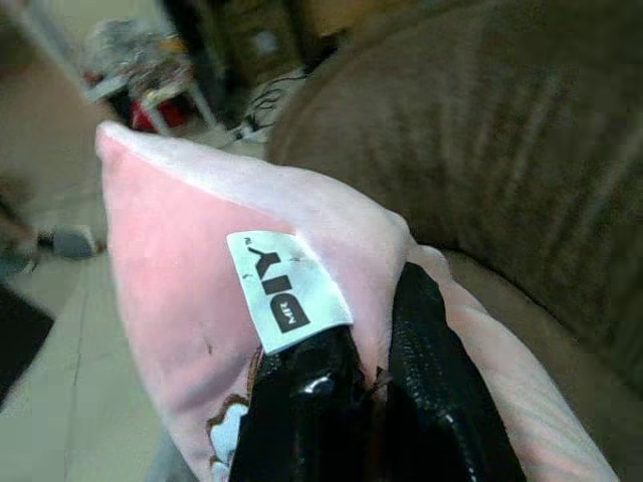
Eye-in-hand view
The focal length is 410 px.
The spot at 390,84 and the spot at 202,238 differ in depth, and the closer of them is the spot at 202,238.
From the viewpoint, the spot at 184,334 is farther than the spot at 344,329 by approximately 5 centimeters.
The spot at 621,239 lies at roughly 42 centimeters from the camera.
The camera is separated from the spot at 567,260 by 48 centimeters.
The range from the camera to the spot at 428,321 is 7 centimeters.
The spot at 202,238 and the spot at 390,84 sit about 51 centimeters from each other.
